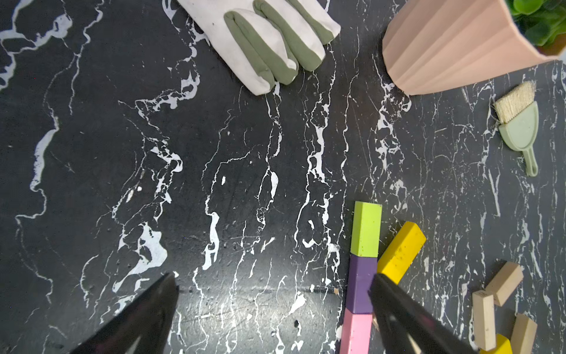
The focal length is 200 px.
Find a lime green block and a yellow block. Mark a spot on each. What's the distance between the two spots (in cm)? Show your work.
Lime green block: at (366, 226), depth ≈ 23.8 cm
Yellow block: at (399, 255), depth ≈ 25.3 cm
Difference across the image ≈ 6.2 cm
Depth difference = 25.3 − 23.8 = 1.5 cm
Distance = √(difference across the image² + depth difference²) = √(6.2² + 1.5²) = 6.4 cm
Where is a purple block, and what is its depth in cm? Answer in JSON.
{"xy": [362, 272], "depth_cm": 23.3}
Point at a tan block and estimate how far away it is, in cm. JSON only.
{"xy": [506, 280], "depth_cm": 31.9}
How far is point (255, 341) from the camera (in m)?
0.207
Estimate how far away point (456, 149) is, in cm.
31.5
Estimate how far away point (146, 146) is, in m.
0.183
